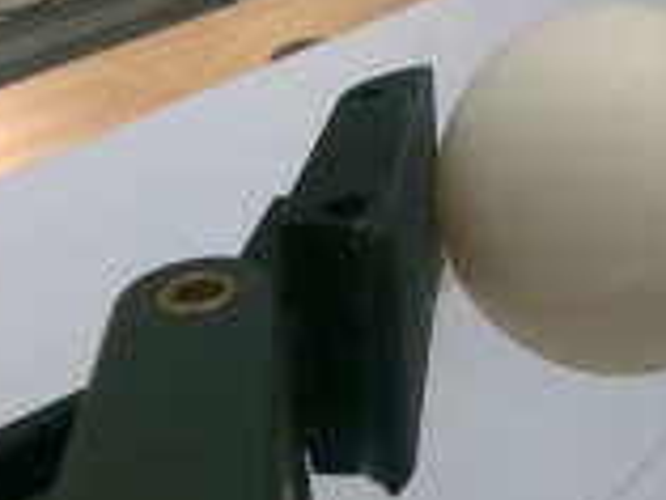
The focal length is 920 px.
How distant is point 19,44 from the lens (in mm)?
1947

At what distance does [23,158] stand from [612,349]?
44.5 cm

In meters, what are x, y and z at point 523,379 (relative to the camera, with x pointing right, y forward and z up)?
(0.072, 0.344, -0.049)

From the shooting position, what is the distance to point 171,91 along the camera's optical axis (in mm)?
545

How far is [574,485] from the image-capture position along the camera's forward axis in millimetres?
308

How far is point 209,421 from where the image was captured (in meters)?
0.07

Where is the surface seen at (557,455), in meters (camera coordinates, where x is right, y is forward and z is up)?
(0.079, 0.317, -0.073)

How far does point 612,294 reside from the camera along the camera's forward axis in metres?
0.10

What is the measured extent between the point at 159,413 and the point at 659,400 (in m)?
0.30

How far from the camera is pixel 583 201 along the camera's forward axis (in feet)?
0.31

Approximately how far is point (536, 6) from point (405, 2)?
0.10 metres

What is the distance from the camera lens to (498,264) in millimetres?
103

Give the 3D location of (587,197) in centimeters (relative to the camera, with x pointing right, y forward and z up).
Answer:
(2.7, 9.5, 0.6)

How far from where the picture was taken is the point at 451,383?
34.5 cm

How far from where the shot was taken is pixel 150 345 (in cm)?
7.5
